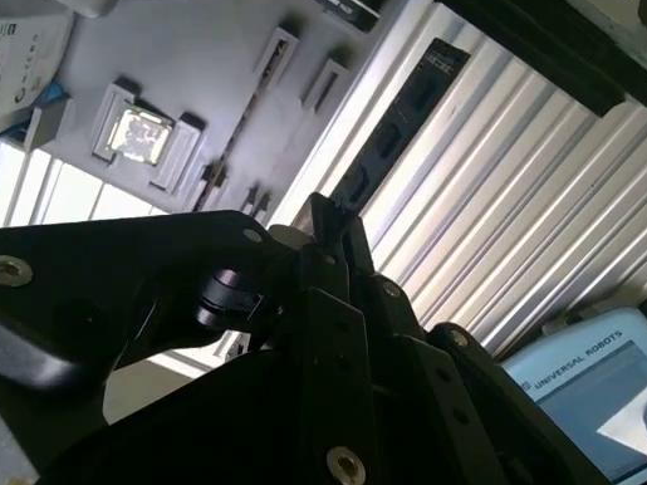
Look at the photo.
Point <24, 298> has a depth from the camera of 68 millimetres.
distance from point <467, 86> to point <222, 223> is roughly 277 millimetres
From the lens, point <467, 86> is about 338 millimetres away.
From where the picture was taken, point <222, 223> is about 111 millimetres away.
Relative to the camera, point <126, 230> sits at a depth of 93 millimetres.
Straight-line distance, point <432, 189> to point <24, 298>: 333 millimetres.
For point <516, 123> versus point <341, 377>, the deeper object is point <516, 123>.
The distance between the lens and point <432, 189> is 373 millimetres.
